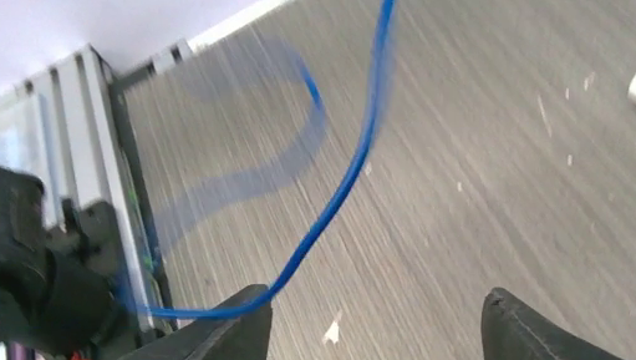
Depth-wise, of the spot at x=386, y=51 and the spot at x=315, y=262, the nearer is the spot at x=315, y=262.
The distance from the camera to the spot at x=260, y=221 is 40.3 centimetres.
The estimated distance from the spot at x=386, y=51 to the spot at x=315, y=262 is 19.0 centimetres.
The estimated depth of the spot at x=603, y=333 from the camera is 27.3 centimetres.
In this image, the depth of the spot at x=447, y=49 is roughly 42.7 centimetres.
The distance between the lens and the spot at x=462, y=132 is 37.9 centimetres.
